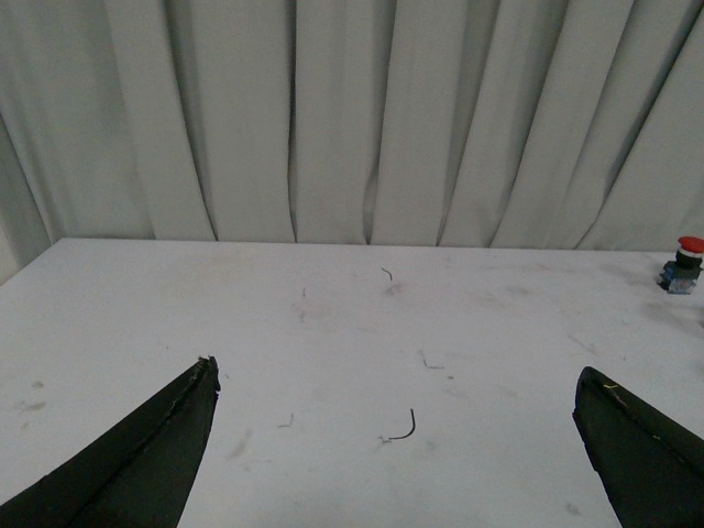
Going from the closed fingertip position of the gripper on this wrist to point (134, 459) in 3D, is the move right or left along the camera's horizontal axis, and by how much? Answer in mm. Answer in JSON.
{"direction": "left", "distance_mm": 43}

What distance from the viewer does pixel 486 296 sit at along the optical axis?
0.590 meters

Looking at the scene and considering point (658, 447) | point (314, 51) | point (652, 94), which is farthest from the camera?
point (652, 94)

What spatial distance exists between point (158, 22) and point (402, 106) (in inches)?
11.70

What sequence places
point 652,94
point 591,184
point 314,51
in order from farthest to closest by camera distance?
point 591,184
point 652,94
point 314,51

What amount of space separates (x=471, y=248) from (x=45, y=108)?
24.63 inches

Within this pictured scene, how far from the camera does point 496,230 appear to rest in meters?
0.687

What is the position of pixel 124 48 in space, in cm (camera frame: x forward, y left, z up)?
(50.5, 26.5, 25.8)

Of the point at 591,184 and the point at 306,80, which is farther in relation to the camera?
the point at 591,184

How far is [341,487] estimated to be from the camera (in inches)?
13.58

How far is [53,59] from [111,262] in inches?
10.35

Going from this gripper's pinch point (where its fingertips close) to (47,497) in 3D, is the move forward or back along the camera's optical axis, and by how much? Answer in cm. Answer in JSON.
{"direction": "back", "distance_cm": 4.2}

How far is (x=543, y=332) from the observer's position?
1.731ft

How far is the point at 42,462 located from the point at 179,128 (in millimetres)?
401

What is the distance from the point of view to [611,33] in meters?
0.499

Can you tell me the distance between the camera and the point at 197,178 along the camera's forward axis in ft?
2.036

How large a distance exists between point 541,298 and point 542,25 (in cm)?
33.8

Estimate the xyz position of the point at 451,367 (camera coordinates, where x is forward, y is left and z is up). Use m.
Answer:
(0.470, -0.106, -0.104)

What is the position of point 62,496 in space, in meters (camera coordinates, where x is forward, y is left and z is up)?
(0.060, 0.040, -0.031)

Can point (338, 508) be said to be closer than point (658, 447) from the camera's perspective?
No

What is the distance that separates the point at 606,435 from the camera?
0.290ft

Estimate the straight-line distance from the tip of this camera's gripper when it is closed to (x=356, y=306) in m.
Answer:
0.457

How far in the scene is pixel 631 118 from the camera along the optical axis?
57.1 centimetres

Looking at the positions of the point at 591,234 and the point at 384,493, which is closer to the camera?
the point at 384,493

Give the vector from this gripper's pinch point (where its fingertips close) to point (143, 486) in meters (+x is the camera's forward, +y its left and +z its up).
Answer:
(-0.031, 0.043, -0.014)

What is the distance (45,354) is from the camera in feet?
1.511

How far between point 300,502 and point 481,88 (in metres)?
0.495
